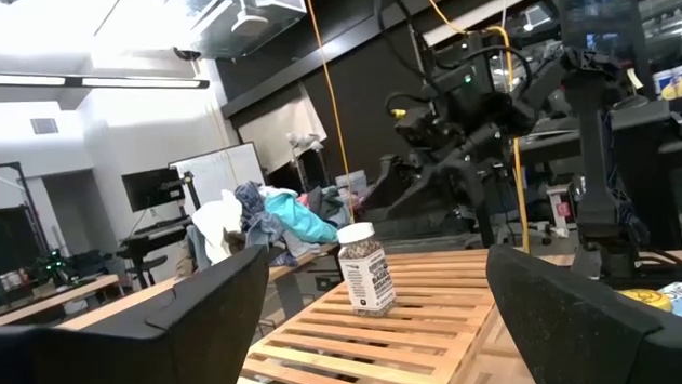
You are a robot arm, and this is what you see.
the spot at pixel (x=564, y=261) z distance from camera - 2.5 feet
the spot at pixel (x=85, y=285) z distance from camera - 8.4 feet
the spot at pixel (x=344, y=343) z distance from camera - 1.3 feet
the spot at pixel (x=281, y=133) z distance from camera - 12.7 feet
